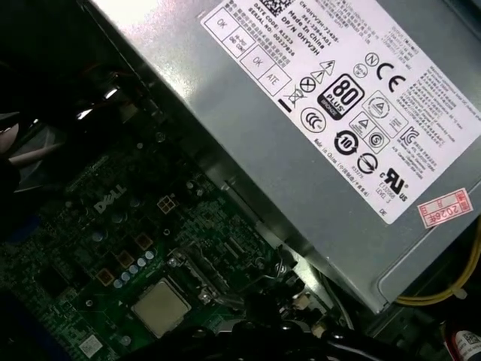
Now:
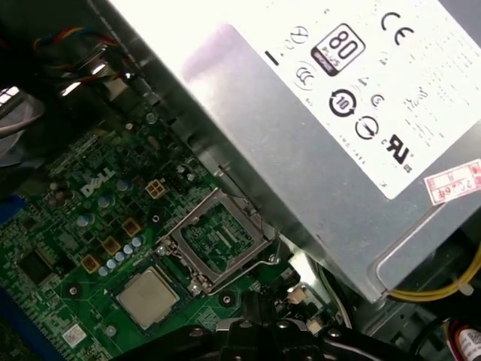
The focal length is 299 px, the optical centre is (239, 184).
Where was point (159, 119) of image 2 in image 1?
[167, 137]
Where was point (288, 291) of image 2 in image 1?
[294, 298]
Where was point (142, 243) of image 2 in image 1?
[154, 255]
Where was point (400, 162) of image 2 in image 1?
[397, 192]
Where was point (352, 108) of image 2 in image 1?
[355, 147]
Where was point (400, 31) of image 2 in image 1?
[394, 79]
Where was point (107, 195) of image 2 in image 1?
[119, 212]
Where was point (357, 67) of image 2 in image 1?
[357, 111]
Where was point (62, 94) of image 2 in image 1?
[78, 117]
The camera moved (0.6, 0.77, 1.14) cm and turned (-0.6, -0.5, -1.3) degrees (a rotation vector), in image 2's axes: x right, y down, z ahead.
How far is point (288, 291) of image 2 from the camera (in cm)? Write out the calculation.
Same point in image 1: (294, 298)
Lens distortion: small
Without the rotation = (294, 298) rotated by (0.6, 0.5, 1.3) degrees = (294, 296)
Disparity in x = 294 - 288 = 6 px, too small to triangulate
Depth by eye ≈ 19.8 cm
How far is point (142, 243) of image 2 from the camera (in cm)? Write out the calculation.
Same point in image 1: (154, 255)
Lens distortion: small
Without the rotation = (154, 255) rotated by (0.6, 0.5, 1.3) degrees = (155, 250)
Disparity in x = 155 - 142 = 13 px
Pixels from centre = 155 - 239 = -84 px
Depth = (focal length * move right - pixels from centre * move ahead) / disparity = (299 * 0.6 - (-84) * 1.14) / 13 = (179.4 - (-95.76)) / 13 = 275.16 / 13 = 21.2 cm
